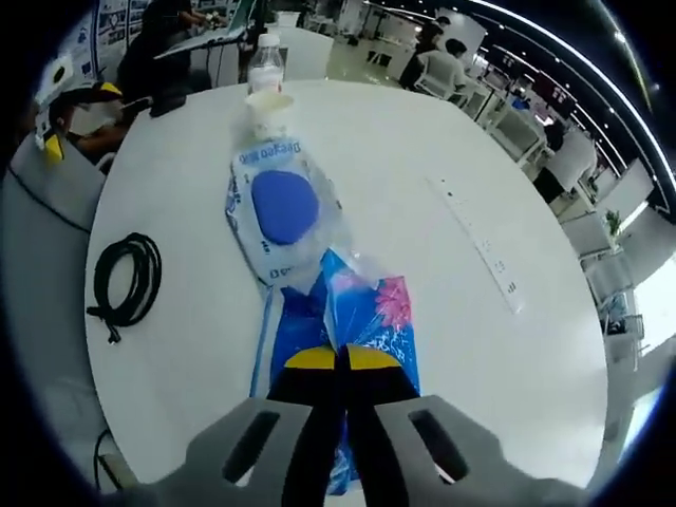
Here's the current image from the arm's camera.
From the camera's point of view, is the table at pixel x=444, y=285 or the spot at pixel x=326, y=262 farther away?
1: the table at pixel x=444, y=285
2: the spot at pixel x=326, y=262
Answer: 1: the table at pixel x=444, y=285
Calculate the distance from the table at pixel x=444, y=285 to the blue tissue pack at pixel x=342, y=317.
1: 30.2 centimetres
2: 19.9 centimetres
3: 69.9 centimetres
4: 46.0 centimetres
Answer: 2: 19.9 centimetres
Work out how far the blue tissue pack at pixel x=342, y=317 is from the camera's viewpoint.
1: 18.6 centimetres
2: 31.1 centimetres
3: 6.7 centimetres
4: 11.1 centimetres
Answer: 4: 11.1 centimetres
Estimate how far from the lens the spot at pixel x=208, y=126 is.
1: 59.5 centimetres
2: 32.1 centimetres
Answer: 2: 32.1 centimetres
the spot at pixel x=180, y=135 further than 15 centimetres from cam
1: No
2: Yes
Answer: 2: Yes
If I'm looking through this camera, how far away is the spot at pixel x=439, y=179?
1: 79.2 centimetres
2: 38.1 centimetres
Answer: 2: 38.1 centimetres
